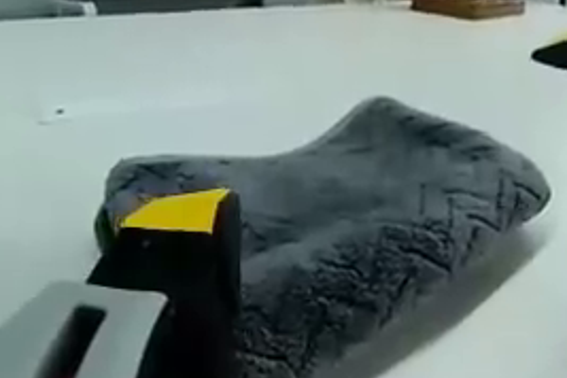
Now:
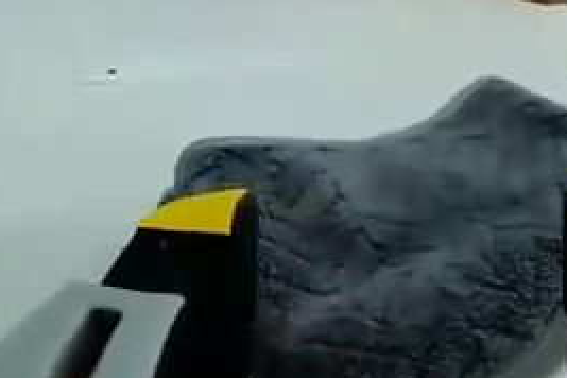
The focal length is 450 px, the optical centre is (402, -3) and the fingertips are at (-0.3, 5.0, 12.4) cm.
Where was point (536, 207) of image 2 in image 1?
[399, 204]
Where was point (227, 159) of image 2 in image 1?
[144, 174]
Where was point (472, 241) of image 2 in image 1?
[334, 233]
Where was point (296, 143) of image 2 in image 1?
[200, 159]
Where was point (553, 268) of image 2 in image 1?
[393, 252]
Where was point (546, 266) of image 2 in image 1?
[387, 251]
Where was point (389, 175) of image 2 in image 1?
[275, 183]
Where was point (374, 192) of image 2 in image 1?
[264, 197]
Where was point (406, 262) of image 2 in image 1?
[277, 250]
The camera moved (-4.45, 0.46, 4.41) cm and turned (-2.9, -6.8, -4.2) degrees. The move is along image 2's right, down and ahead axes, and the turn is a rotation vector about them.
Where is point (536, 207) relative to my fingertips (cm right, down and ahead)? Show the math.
Match in image 1: (399, 204)
Lens distortion: too large to triangulate
Estimated depth ≈ 17.7 cm
Right of the camera ≈ 5.9 cm
Down from the camera ≈ 9.3 cm
Offset = (right, down, depth) − fingertips = (5.9, 9.3, 17.7) − (-0.3, 5.0, 12.4) = (6.2, 4.3, 5.3) cm
Is that point where the fingertips would close? no
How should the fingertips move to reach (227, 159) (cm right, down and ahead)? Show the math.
Match in image 1: (144, 174)
Lens distortion: too large to triangulate
Estimated depth ≈ 18.2 cm
Right of the camera ≈ -7.9 cm
Down from the camera ≈ 7.3 cm
Offset = (right, down, depth) − fingertips = (-7.9, 7.3, 18.2) − (-0.3, 5.0, 12.4) = (-7.6, 2.3, 5.8) cm
Is that point where the fingertips would close? no
